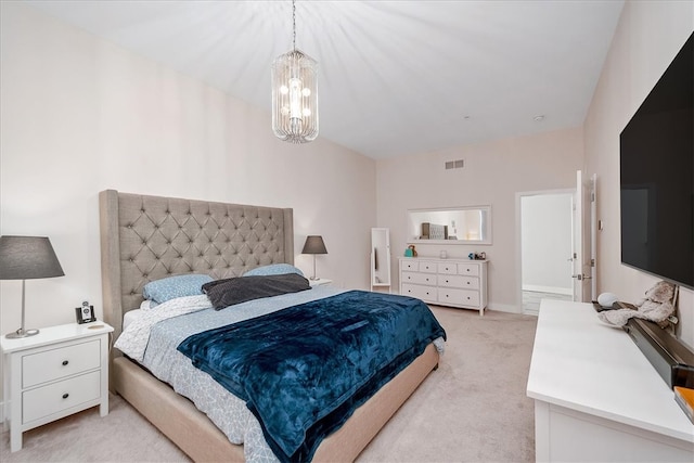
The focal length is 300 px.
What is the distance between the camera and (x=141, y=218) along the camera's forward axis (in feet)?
8.16

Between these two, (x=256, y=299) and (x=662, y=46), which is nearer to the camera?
(x=662, y=46)

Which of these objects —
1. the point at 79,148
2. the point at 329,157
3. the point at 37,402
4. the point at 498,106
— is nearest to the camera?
the point at 37,402

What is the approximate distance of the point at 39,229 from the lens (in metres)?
2.06

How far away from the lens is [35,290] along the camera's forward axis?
2.05 metres

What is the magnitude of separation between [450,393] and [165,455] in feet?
6.30

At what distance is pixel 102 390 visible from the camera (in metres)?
2.00

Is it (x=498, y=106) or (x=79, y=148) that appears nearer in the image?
(x=79, y=148)

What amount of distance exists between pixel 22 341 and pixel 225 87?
260 cm

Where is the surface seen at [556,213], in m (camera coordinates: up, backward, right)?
(0.38, -6.26, 4.33)

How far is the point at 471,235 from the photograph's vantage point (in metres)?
5.03

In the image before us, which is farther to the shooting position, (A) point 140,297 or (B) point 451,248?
(B) point 451,248

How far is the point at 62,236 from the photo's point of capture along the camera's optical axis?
217 centimetres

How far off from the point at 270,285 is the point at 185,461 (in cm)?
139

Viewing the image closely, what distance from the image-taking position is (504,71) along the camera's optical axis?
2793mm

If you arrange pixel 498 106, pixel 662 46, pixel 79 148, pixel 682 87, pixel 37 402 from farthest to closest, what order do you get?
pixel 498 106 → pixel 79 148 → pixel 37 402 → pixel 662 46 → pixel 682 87

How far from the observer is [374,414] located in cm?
177

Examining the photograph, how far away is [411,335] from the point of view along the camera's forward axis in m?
2.28

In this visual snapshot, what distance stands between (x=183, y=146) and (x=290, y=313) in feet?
6.37

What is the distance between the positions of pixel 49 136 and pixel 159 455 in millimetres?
2220

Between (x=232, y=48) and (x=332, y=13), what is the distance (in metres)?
0.93

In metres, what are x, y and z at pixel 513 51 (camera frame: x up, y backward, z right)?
(1.48, -2.49, 1.37)

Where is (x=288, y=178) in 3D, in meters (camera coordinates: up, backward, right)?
(0.69, -3.97, -0.76)
